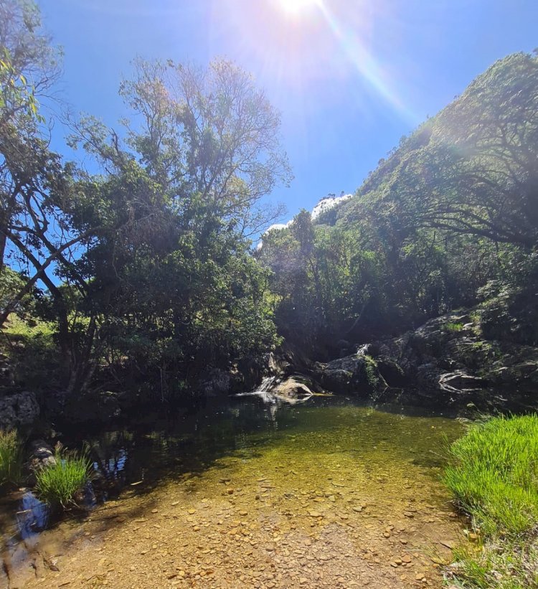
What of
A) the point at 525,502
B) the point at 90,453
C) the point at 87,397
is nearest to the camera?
the point at 525,502

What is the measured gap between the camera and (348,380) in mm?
20234

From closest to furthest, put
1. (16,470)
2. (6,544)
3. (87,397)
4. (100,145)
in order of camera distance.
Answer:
1. (6,544)
2. (16,470)
3. (87,397)
4. (100,145)

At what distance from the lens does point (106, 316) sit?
40.6ft

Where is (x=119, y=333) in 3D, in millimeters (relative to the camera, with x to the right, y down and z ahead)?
(-5946, 1540, 11992)

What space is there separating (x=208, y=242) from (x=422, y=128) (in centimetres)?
1693

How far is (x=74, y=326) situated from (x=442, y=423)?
14.9 meters

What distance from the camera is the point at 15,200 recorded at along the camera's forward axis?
1070 cm

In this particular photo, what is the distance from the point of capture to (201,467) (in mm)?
7305

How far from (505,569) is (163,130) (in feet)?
79.2

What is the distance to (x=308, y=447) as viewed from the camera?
27.2 feet

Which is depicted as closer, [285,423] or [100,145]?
[285,423]

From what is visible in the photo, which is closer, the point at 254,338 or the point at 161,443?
the point at 161,443

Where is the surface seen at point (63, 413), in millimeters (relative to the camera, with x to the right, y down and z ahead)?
(-8384, 4858, 12305)

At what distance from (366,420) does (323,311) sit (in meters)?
21.5

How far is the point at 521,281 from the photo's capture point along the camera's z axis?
17375 millimetres

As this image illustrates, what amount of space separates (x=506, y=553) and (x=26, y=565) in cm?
561

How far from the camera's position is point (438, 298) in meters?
33.1

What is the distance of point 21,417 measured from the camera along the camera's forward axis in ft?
35.1

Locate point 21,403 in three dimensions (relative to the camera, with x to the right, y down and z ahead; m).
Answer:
(-9.01, 3.97, 10.99)

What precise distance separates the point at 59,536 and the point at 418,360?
20674 millimetres

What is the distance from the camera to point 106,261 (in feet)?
40.9

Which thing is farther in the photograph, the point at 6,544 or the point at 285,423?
the point at 285,423
